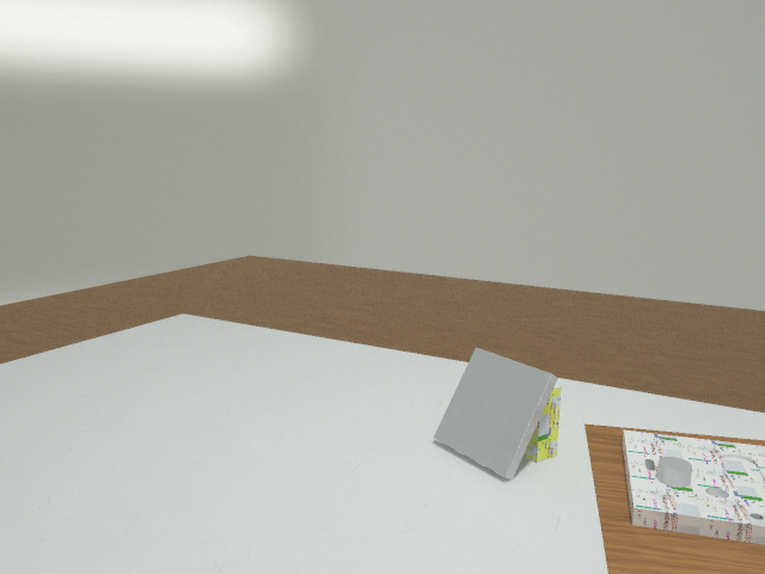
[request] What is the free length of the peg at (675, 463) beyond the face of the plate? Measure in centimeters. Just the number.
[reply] 1.9
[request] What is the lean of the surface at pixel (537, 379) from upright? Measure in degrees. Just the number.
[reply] 32
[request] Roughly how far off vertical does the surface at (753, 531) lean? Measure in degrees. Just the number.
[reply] 1
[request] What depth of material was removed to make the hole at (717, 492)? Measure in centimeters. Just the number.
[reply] 0.9
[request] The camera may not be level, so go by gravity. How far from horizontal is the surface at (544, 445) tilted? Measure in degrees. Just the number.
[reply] 90
